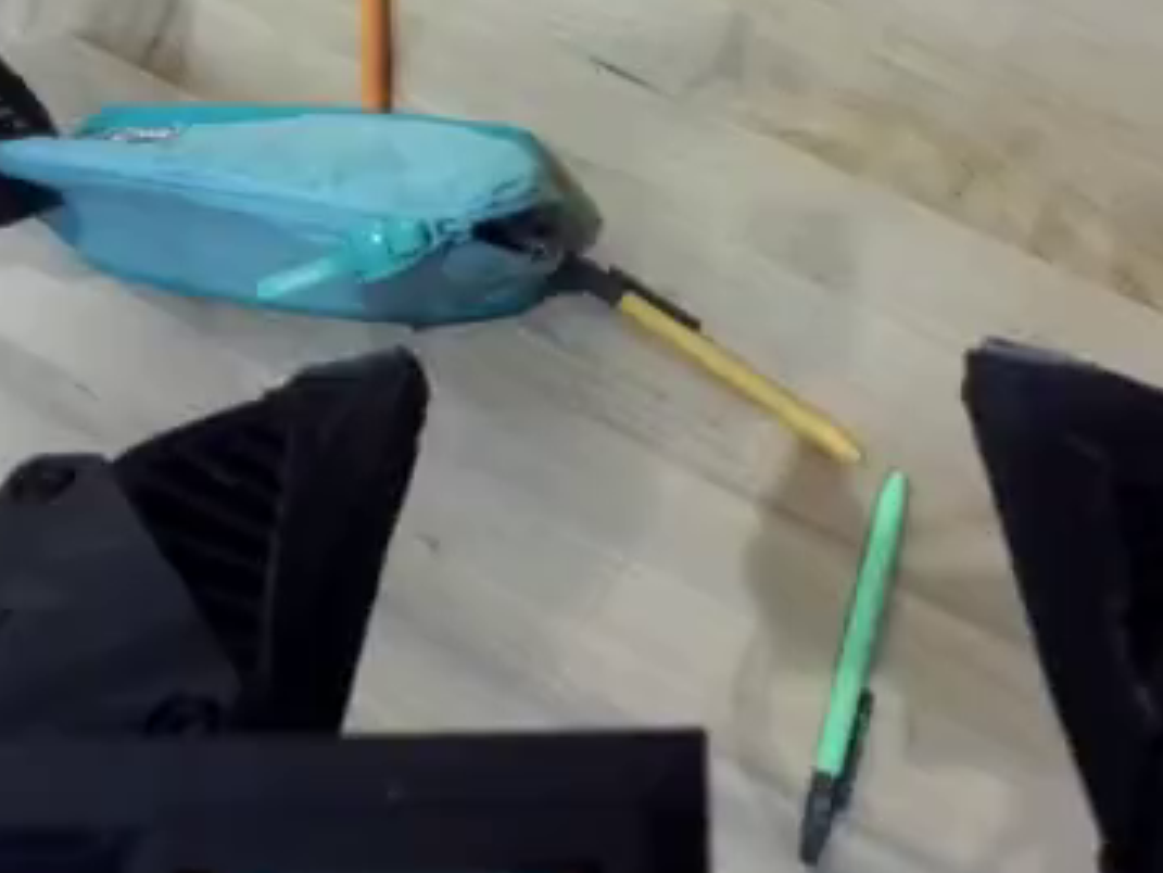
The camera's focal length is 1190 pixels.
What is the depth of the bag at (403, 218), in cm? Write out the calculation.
True size ≈ 20.7 cm
Edge pixels: (57, 190), (592, 234)
Size in the image = √((592 - 57)² + (234 - 190)²) = 537 px
Distance = focal length × true size / size in the image = 1190 × 20.7 / 537 = 45.9 cm
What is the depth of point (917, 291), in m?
0.467
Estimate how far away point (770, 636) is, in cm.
45.8
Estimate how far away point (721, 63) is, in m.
0.497
